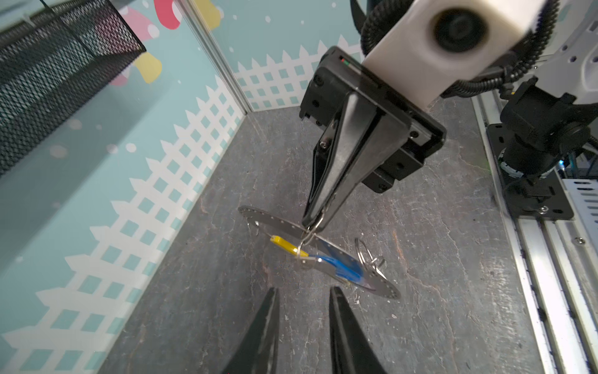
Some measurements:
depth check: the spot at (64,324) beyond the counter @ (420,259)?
Yep
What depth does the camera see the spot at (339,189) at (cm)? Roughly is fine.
12 cm, roughly.
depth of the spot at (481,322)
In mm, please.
The camera is 282 mm from the spot at (481,322).
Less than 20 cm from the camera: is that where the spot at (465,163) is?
Nope
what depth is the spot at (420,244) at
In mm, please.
Its depth is about 359 mm.
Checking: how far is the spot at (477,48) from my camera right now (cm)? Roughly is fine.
About 8 cm from the camera.
